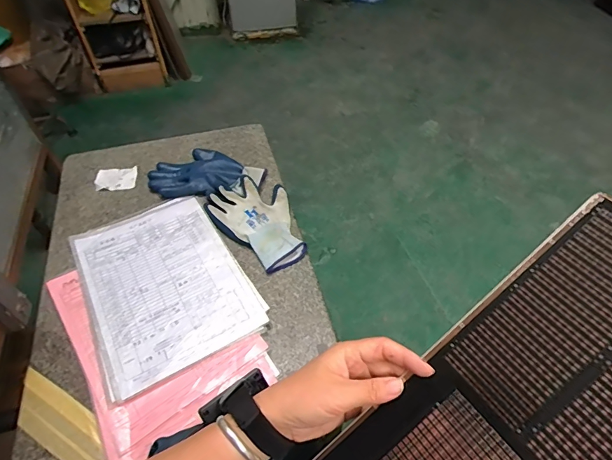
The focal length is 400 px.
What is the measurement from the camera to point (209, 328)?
1.862 ft

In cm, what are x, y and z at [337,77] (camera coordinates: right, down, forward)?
(15.2, -74.4, 196.8)

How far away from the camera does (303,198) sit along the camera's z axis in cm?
143.9

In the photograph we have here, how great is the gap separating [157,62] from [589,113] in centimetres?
191.0

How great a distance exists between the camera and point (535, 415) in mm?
297

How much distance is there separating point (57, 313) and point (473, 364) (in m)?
0.562

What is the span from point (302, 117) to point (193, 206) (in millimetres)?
1210

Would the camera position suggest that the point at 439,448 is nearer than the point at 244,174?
Yes

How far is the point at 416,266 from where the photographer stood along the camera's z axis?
123.9 cm

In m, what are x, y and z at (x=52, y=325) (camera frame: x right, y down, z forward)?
(-0.365, 0.137, 0.579)

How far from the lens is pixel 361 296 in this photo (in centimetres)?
117.8

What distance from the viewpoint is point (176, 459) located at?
32.9 cm

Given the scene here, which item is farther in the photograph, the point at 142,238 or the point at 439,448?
the point at 142,238

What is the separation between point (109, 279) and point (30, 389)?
0.172 metres

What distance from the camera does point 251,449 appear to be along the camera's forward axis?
1.122ft

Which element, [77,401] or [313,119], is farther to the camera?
[313,119]

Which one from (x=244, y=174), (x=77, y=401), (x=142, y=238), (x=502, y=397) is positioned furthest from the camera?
(x=244, y=174)

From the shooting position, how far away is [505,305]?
327mm

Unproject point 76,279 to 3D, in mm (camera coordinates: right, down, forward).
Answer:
(-353, 76, 619)

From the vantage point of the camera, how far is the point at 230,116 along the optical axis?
1.766 metres

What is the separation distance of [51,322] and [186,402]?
0.244 meters

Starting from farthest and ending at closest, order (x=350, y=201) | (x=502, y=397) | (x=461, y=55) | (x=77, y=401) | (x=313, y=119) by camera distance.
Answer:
(x=461, y=55) → (x=313, y=119) → (x=350, y=201) → (x=77, y=401) → (x=502, y=397)

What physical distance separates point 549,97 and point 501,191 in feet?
2.264
